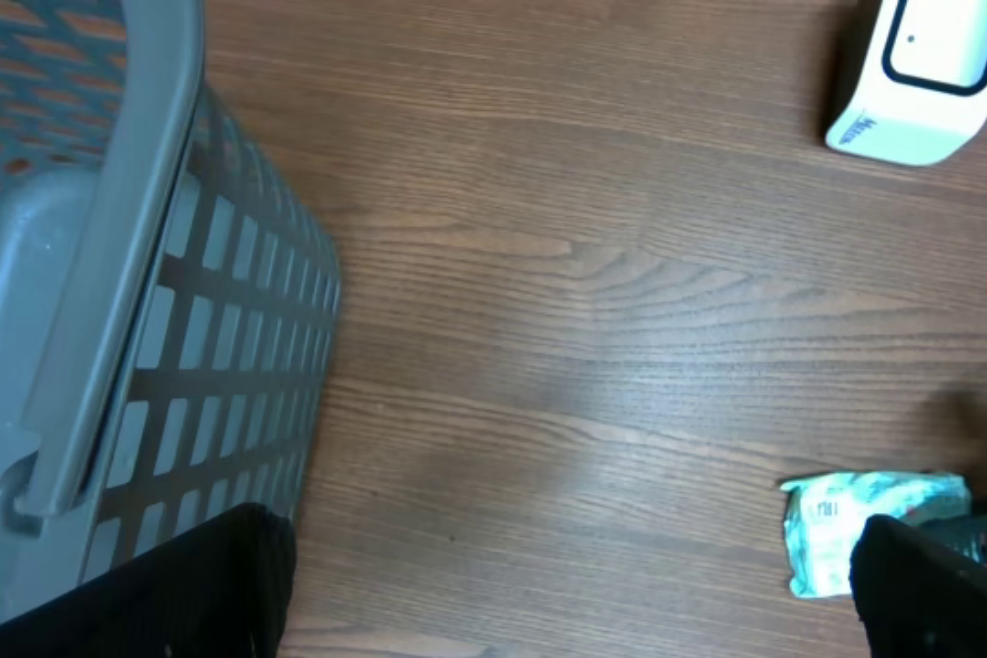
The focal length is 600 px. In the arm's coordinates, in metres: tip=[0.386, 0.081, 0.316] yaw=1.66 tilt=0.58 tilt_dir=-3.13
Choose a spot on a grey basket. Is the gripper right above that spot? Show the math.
Grey basket: at (103, 185)
Where the gripper would land: (544, 433)
Error right in the picture ≈ -0.107 m
Error up in the picture ≈ 0.072 m
Picture right, in the arm's axes = (cos(yaw), sin(yaw)) = (cos(1.66), sin(1.66)) = (-0.089, 0.996)
Picture up, in the arm's axes = (-sin(yaw), cos(yaw)) = (-0.996, -0.089)
Move = error right × picture right + error up × picture up = -0.107 × (-0.089, 0.996) + 0.072 × (-0.996, -0.089) = (-0.062, -0.113) m
Target = tip + move = (0.386, 0.081) + (-0.062, -0.113) = (0.324, -0.032) m
Length of the move = √((-0.062)² + (-0.113)²) = 0.129 m
Lined up (within 0.02 m)? 0.129 ≥ 0.02, so no
